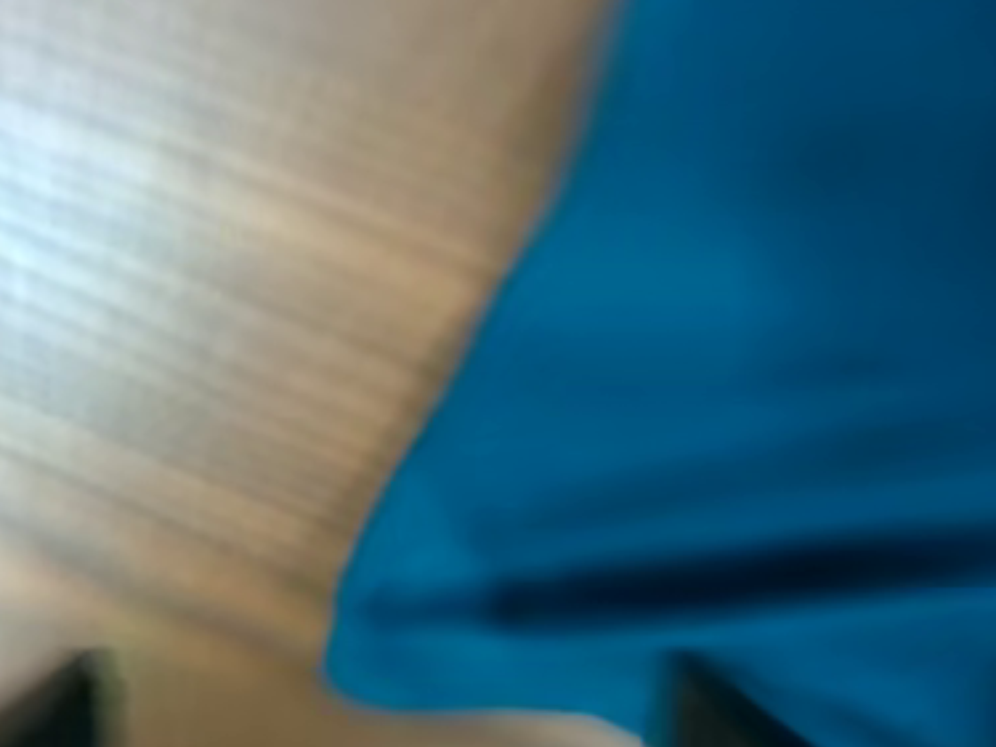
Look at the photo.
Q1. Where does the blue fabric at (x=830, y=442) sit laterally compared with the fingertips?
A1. right: 81 millimetres

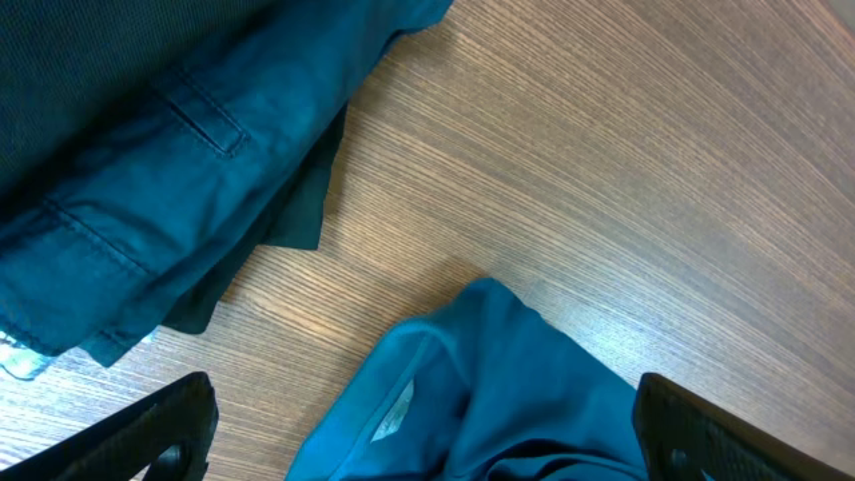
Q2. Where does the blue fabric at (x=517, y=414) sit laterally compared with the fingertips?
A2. right: 52 millimetres

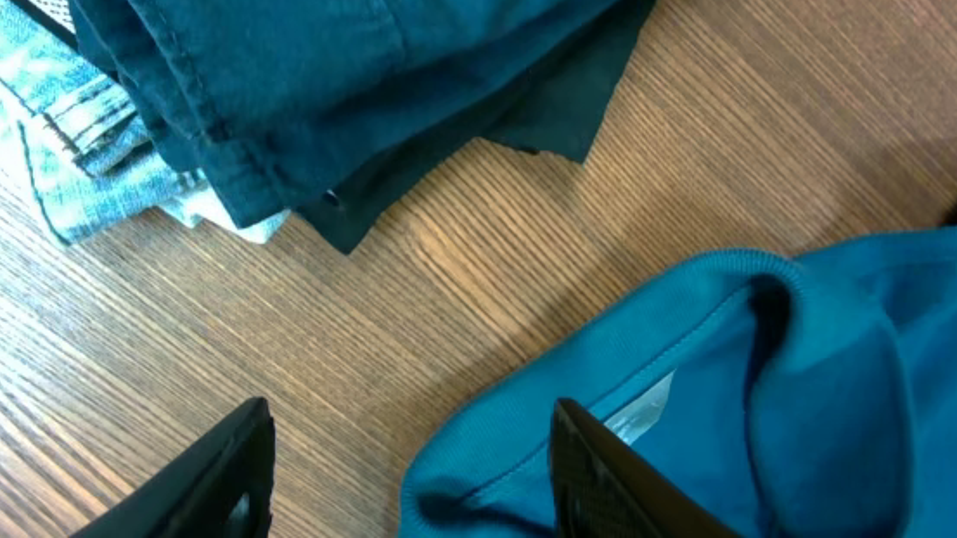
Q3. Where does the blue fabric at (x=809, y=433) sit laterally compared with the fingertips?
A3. right: 139 millimetres

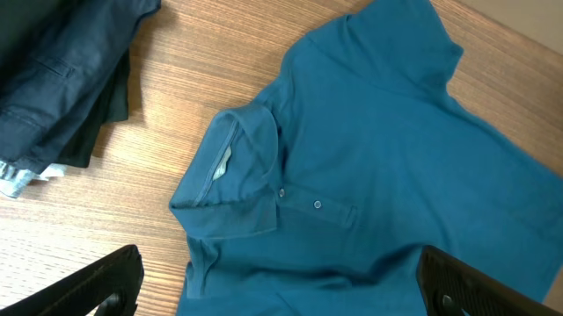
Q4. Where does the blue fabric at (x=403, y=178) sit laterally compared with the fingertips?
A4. right: 195 millimetres

